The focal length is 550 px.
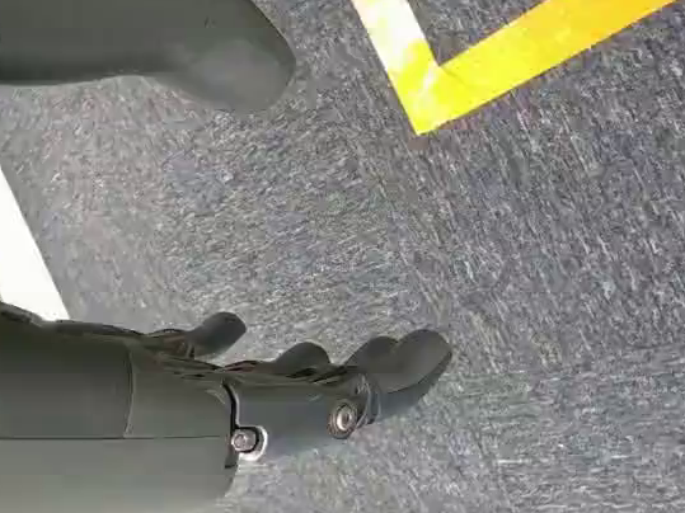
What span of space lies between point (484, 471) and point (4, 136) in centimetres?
118.8

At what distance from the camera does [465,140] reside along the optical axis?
2.050ft

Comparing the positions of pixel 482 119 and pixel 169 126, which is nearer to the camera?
pixel 482 119

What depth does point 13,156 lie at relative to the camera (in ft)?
3.886

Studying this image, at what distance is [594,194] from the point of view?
22.39 inches

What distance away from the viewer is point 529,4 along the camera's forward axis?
54.7cm

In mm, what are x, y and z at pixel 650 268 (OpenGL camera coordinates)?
(298, -12, -560)

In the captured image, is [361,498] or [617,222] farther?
[361,498]

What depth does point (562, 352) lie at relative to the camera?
2.089 feet

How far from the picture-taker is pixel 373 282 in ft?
2.484

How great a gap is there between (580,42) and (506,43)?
6.9 cm

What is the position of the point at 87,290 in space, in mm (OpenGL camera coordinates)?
(-580, -76, -1202)

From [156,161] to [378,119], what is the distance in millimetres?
442

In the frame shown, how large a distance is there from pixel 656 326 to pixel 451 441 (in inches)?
12.09

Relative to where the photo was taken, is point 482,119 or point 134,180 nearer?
point 482,119

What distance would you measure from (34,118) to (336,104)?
2.453ft

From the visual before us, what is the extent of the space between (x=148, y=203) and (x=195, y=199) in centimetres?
12.9

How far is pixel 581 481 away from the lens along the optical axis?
2.200ft

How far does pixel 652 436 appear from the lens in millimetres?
609

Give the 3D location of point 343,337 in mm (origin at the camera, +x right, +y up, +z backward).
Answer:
(0, -119, -818)

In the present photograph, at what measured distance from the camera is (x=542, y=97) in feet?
1.858
